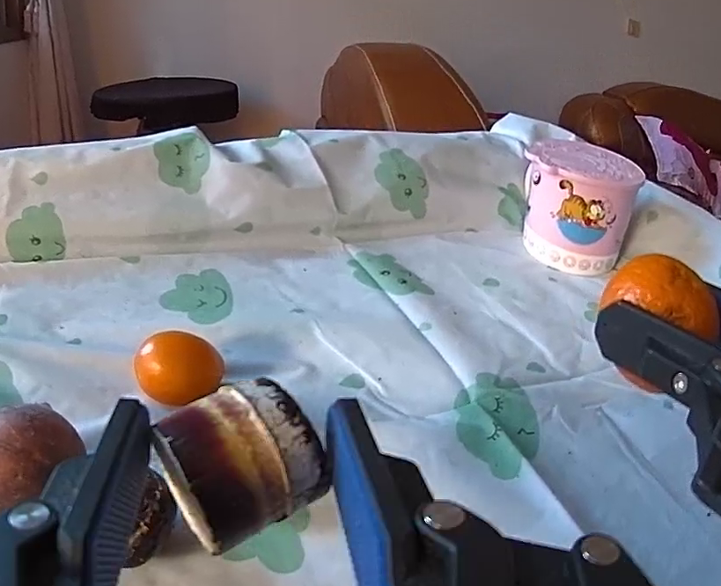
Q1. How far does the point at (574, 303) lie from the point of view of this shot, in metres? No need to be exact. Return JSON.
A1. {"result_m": 0.4}

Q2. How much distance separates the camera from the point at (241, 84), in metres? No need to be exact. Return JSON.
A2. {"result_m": 2.3}

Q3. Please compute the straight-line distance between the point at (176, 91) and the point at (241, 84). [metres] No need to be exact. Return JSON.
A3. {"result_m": 0.5}

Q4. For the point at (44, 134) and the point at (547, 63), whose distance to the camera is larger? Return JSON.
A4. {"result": "point at (547, 63)"}

